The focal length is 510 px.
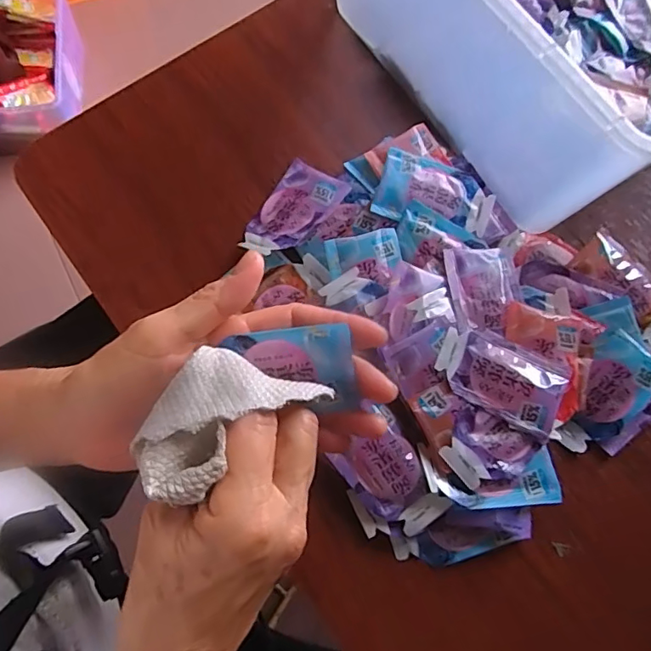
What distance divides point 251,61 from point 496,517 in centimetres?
35.9

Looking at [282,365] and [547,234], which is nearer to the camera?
[282,365]

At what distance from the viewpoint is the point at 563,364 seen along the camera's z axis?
31.4 cm

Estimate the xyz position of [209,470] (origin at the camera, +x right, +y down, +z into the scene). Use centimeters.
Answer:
(-4.5, 5.7, 20.1)

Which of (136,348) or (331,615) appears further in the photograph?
(331,615)

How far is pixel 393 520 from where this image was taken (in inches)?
11.63

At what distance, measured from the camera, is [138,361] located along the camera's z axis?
8.85 inches

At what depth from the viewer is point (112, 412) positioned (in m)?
0.234

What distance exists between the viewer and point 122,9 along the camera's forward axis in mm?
1653

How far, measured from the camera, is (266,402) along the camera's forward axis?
0.214m

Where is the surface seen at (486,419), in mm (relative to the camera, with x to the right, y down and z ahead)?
(96, 56, 304)

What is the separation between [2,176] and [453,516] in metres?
0.999

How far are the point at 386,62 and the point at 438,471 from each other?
0.289m

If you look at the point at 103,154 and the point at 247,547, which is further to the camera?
the point at 103,154

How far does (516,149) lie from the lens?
0.351 m

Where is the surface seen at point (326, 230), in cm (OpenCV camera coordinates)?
(0.1, -6.3, 34.2)

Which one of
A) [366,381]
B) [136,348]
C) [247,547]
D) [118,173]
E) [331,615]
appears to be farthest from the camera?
[118,173]

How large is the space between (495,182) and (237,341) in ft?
0.721

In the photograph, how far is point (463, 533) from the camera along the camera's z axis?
0.975 ft

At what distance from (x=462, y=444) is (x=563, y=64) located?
199 millimetres

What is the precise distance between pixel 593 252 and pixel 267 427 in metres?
0.257

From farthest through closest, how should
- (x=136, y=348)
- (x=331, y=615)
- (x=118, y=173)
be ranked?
(x=118, y=173), (x=331, y=615), (x=136, y=348)

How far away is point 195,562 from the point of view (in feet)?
0.650
